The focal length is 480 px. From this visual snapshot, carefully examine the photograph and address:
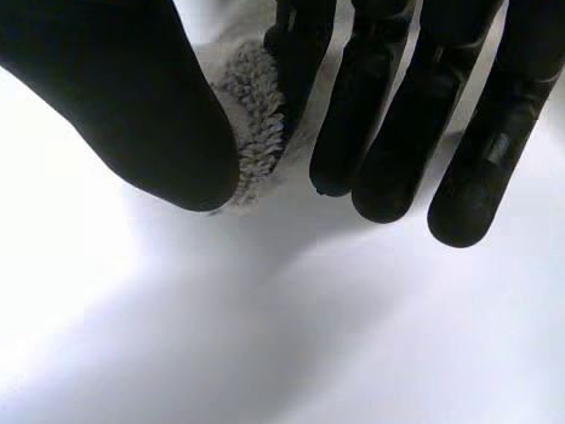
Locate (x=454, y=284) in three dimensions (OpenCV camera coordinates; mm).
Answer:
(140, 59, 379)

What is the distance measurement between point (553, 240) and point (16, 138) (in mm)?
513

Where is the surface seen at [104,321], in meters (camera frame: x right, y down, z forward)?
(-0.085, 0.053, 0.232)

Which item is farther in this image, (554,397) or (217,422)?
(554,397)

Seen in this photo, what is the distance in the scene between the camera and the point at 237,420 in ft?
0.76

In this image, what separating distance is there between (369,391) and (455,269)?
157mm

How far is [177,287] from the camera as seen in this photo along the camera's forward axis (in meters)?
0.26

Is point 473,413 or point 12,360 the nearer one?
point 12,360

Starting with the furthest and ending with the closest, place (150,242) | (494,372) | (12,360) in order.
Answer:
(494,372)
(150,242)
(12,360)

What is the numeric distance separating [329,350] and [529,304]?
23.6 cm

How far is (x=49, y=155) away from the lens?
270 millimetres

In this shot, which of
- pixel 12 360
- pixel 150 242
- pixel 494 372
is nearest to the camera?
pixel 12 360

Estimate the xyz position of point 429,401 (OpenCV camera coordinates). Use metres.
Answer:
(0.095, 0.122, 0.297)

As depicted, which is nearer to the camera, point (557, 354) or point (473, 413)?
point (473, 413)

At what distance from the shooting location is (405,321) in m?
0.33

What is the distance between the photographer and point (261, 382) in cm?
25.1

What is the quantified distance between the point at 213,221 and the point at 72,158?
0.283 ft

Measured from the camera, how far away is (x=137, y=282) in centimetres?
25.2

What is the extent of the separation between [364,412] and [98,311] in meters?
0.16

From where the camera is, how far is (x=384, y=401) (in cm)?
28.0

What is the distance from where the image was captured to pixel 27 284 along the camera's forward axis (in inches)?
8.92

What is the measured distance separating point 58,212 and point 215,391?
0.12 m

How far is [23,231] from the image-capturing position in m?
0.24
